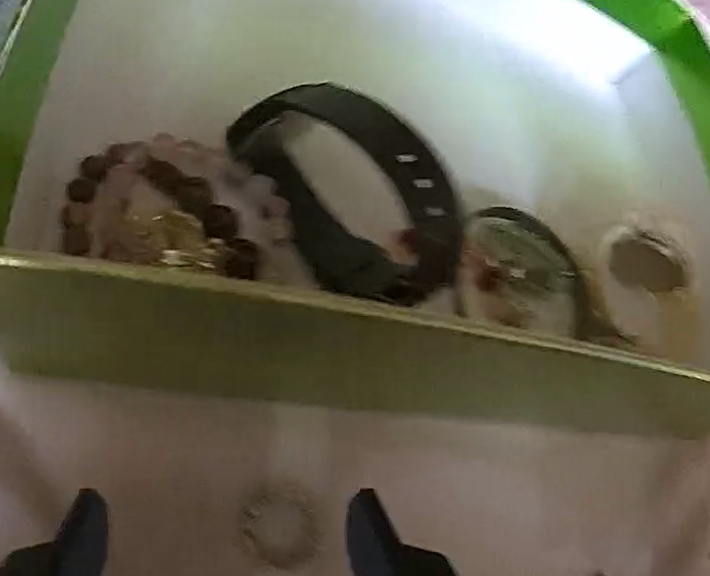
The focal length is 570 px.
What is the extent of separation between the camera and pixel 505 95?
9.54 inches

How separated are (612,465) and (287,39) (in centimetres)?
19.9

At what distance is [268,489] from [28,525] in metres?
0.06

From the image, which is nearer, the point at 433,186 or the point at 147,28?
the point at 433,186

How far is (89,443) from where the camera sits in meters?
0.12

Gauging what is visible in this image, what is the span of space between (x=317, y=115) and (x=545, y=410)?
3.85 inches

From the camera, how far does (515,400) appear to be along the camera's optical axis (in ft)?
0.45

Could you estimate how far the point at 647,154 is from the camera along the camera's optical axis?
0.28 m

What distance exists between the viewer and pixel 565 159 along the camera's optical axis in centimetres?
24.4

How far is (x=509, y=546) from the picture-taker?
0.16 meters

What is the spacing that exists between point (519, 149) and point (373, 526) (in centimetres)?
17.9

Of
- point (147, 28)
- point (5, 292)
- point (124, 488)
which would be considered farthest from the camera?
point (147, 28)

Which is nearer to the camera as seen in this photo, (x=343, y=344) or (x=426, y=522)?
(x=343, y=344)

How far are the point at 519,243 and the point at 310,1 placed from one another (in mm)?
127

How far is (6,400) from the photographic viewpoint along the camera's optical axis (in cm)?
11.7

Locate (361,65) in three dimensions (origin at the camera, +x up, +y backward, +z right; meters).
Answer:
(0.086, -0.210, 0.006)

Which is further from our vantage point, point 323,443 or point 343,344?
point 323,443

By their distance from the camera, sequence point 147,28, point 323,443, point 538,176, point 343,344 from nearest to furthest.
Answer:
point 343,344 < point 323,443 < point 147,28 < point 538,176

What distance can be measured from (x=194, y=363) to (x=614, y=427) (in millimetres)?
144

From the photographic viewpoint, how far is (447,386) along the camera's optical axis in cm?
12.6

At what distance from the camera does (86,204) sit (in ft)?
0.46

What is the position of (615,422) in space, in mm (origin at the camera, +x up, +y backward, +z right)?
(-40, -171, 89)

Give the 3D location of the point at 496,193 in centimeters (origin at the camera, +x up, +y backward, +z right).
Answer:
(3.7, -21.3, 5.5)
